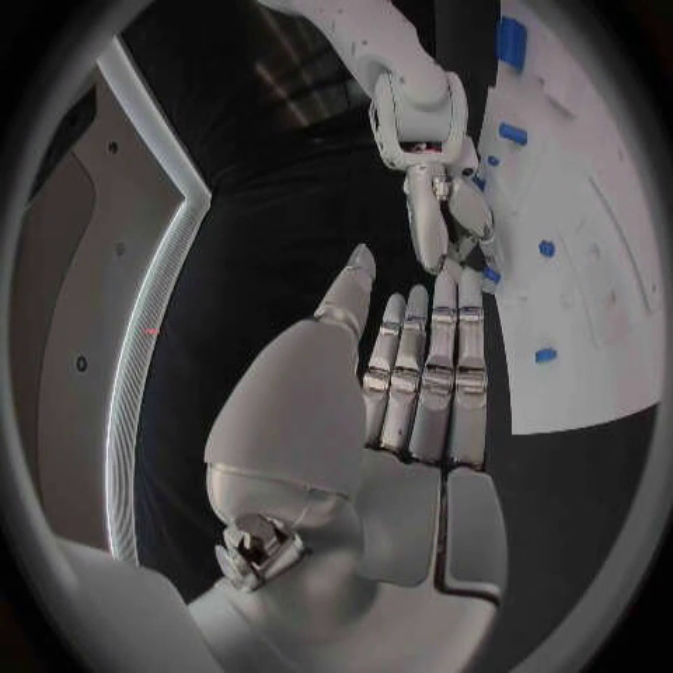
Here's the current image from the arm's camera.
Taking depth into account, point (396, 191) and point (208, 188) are 141.8 centimeters apart.
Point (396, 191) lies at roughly 85.1 centimeters from the camera.
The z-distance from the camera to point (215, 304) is 84.6 centimeters.
